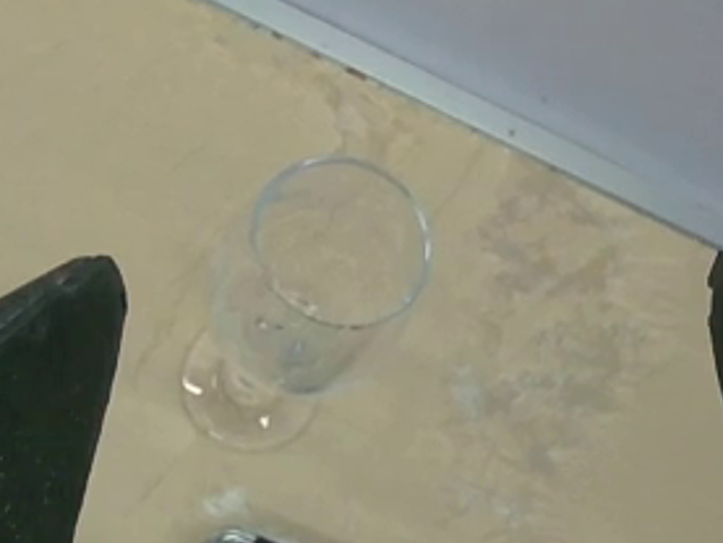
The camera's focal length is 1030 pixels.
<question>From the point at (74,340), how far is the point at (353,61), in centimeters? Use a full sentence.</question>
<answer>The point at (74,340) and the point at (353,61) are 48.5 centimeters apart.</answer>
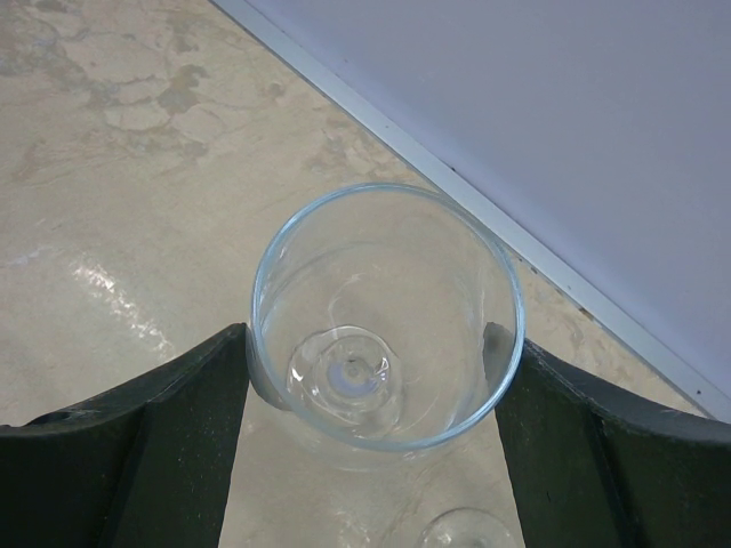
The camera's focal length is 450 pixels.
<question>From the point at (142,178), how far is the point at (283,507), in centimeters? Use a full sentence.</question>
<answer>The point at (142,178) and the point at (283,507) are 23.6 centimeters apart.</answer>
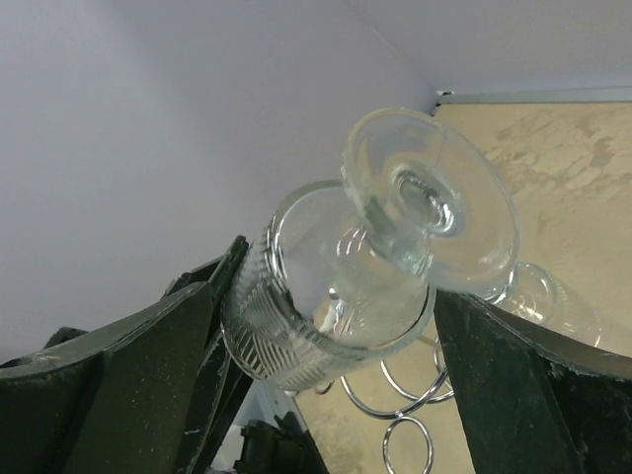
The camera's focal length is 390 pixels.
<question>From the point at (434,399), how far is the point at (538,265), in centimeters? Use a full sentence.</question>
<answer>The point at (434,399) and the point at (538,265) are 23.1 centimeters apart.</answer>
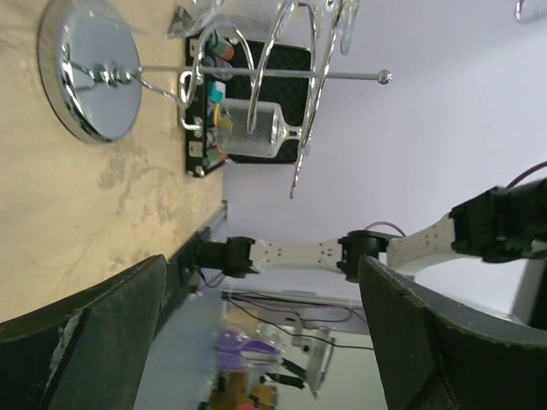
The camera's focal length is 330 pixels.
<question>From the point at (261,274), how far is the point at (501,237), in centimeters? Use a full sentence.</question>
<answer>The point at (261,274) and the point at (501,237) are 79.4 centimeters apart.</answer>
